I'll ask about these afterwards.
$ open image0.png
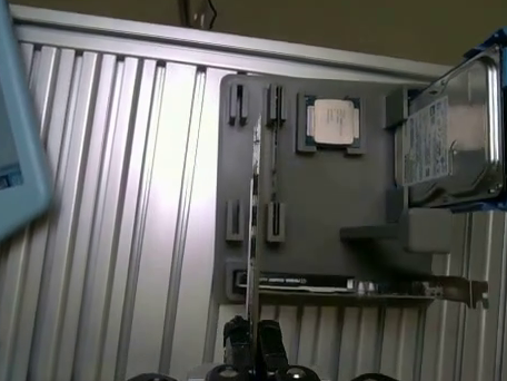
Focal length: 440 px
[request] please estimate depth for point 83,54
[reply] 404 mm
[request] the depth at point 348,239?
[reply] 394 mm
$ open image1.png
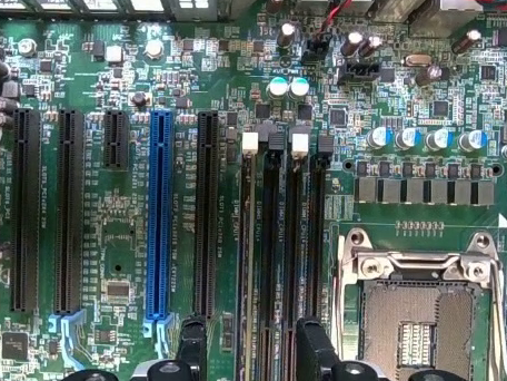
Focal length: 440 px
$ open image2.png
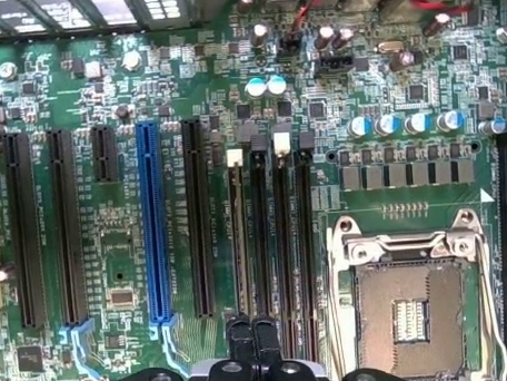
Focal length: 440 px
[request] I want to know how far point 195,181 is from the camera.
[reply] 195 mm
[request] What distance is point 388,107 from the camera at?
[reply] 210 mm
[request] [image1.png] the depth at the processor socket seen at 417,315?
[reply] 200 mm
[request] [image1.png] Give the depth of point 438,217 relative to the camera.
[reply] 204 mm
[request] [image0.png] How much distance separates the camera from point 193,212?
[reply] 401 mm
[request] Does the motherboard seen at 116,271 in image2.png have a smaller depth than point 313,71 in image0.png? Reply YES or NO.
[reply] YES
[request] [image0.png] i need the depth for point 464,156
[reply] 308 mm
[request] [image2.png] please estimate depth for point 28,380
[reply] 201 mm
